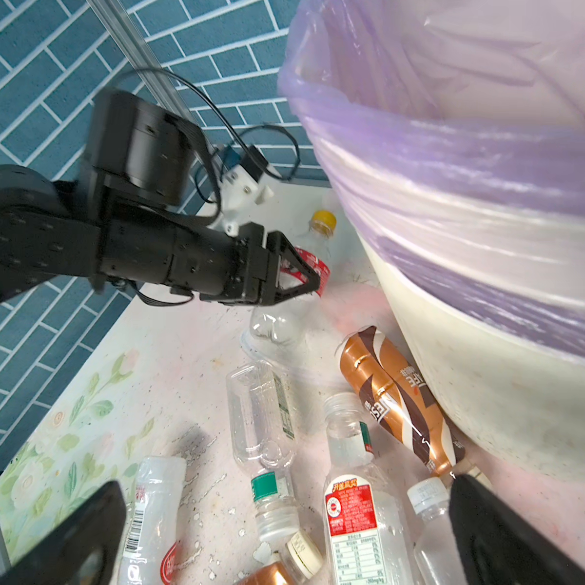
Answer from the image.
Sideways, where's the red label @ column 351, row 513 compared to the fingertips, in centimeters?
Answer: The left/right gap between the gripper fingers and the red label @ column 351, row 513 measures 5.7cm right.
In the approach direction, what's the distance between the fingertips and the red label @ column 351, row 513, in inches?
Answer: Moving straight along its axis, the tool tip reaches the level of the red label @ column 351, row 513 after 4.2in.
